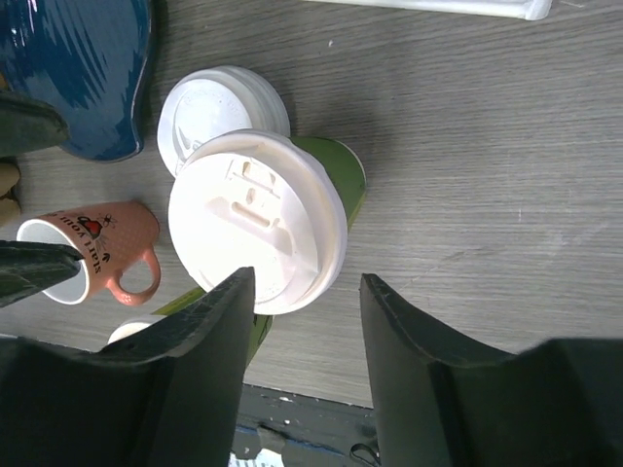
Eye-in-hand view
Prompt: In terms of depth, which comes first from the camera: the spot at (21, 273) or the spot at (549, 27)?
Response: The spot at (21, 273).

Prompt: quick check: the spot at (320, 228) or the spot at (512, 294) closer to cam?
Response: The spot at (320, 228).

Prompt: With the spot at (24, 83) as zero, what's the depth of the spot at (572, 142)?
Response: Roughly -91 mm.

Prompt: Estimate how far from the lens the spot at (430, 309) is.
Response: Roughly 279 mm.

